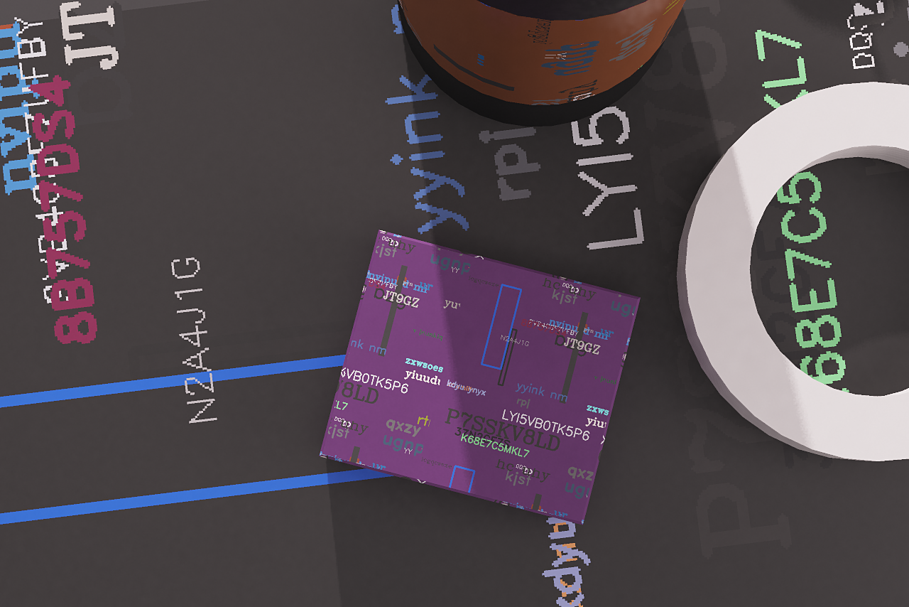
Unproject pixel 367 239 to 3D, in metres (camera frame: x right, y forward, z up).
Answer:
(-0.027, 0.613, 0.020)

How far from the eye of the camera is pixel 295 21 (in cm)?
61.8

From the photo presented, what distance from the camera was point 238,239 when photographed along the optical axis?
61.3 cm

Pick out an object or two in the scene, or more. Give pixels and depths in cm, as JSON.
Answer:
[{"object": "box", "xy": [480, 377], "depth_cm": 58.1}]

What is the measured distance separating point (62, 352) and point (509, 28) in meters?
0.208

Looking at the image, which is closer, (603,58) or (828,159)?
(603,58)

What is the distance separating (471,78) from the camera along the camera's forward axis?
56.2cm

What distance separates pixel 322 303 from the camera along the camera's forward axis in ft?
2.005

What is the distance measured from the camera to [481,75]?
54.9cm

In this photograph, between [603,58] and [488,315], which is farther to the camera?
[488,315]

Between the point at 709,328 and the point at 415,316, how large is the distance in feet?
0.291

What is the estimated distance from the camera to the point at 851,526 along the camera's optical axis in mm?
606

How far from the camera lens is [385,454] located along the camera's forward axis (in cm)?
58.0

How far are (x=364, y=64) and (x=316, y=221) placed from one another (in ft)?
0.171

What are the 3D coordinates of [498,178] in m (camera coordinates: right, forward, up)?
(0.014, 0.614, 0.040)

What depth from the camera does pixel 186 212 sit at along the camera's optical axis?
61.3 centimetres

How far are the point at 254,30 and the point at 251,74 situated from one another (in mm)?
14
